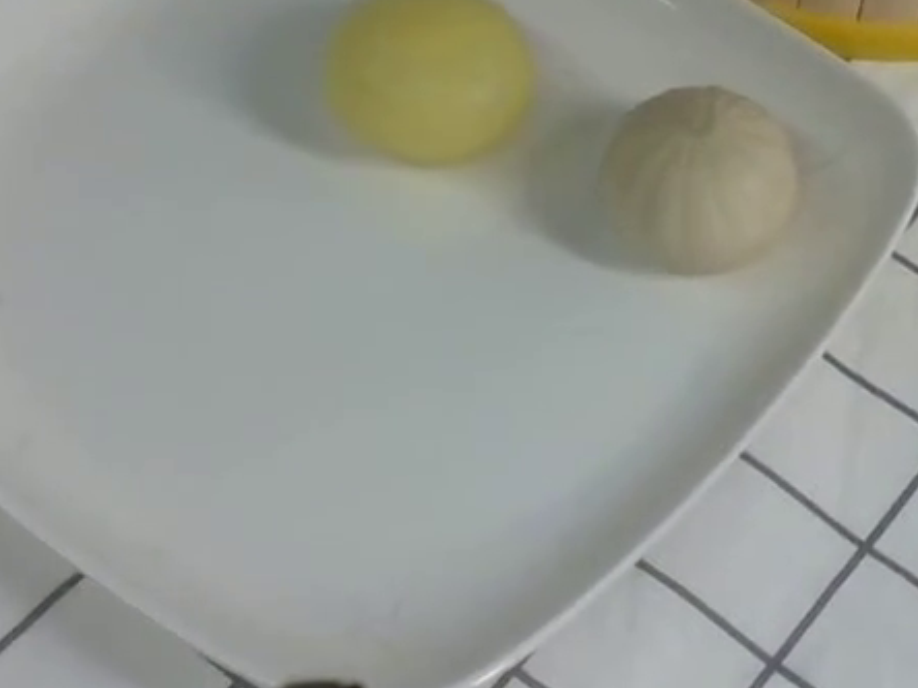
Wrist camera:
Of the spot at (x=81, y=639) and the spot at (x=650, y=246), the spot at (x=650, y=246) is higher.
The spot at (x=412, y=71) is 41 mm above the table.
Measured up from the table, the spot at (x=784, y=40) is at 21 mm.
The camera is 414 mm above the table.
